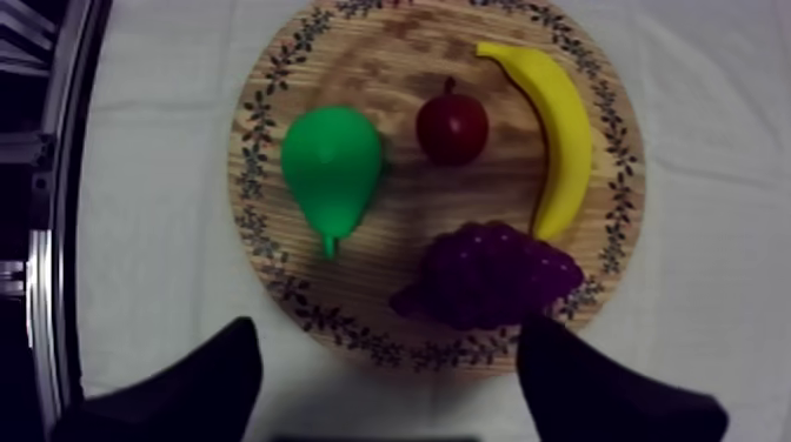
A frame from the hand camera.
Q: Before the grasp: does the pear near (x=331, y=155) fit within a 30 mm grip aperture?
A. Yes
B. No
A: B. No
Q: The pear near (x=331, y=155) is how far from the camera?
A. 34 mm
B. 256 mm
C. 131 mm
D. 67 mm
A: B. 256 mm
